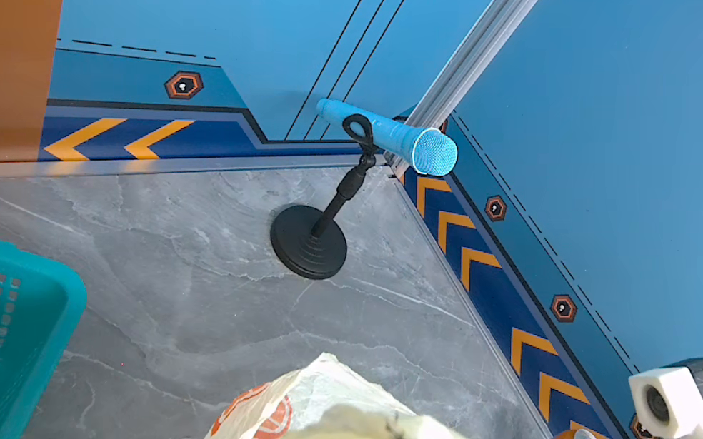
When the surface at <474, 339> and the surface at <623, 131> are compared by distance to the camera, the closer is the surface at <623, 131>.
The range from the camera to the surface at <127, 116> is 24.8 inches.
The range from the camera to the surface at <656, 23> is 24.6 inches.
Relative to the camera, the surface at <133, 130> sits at a depth of 25.6 inches.
The estimated depth of the surface at <684, 115> from the camera is 24.1 inches.
